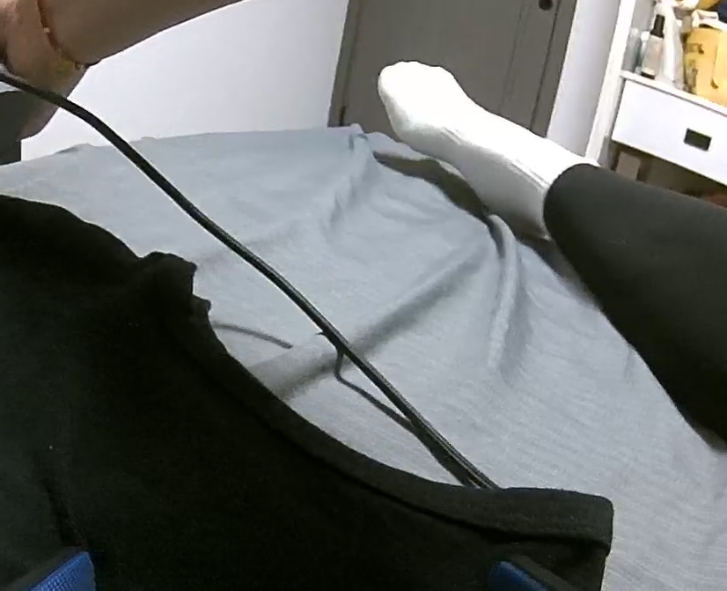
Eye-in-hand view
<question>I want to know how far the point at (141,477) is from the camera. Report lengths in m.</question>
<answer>0.166 metres</answer>
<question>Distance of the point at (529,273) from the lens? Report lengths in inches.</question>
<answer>16.8 inches</answer>
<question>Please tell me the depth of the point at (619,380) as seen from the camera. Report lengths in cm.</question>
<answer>31.0 centimetres</answer>
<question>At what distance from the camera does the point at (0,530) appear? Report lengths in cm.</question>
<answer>13.7 centimetres</answer>
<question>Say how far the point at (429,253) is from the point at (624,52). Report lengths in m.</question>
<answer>1.483 metres</answer>
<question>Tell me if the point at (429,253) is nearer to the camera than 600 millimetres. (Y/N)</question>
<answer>Y</answer>
